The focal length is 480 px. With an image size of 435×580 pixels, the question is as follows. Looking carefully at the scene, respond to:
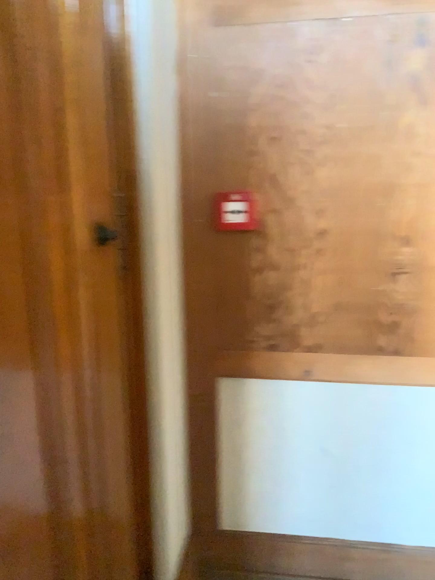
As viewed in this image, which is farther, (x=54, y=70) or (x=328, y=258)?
(x=328, y=258)

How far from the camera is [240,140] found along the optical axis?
64.1 inches

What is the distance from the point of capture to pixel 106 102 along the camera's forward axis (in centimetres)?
131

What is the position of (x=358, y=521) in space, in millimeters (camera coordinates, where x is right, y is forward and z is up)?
(544, 1858, -914)

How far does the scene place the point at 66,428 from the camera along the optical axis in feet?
3.51

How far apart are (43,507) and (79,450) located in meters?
0.17

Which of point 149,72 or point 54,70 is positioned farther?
point 149,72

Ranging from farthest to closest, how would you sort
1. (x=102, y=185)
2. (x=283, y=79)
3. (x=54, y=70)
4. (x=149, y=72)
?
(x=283, y=79), (x=149, y=72), (x=102, y=185), (x=54, y=70)

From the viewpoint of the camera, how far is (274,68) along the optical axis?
1567mm

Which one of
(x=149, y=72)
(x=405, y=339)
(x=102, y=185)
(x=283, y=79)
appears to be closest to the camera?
(x=102, y=185)

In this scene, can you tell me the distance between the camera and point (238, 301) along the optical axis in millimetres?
1738

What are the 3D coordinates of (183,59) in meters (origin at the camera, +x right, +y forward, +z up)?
(-0.11, 1.61, 0.75)

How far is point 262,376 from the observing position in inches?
70.5

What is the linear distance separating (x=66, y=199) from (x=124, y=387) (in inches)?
25.8

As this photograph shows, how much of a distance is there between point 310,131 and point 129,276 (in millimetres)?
756

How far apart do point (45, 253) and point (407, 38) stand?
1294 millimetres

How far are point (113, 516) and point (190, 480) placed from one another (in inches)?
23.2

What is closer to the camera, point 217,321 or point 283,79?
point 283,79

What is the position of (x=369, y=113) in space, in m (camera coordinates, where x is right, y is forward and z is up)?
(0.49, 1.55, 0.55)

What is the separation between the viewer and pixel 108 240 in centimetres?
131

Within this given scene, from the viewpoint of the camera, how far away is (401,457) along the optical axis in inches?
70.4

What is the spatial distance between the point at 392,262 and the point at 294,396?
60 cm

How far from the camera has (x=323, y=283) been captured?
1680mm
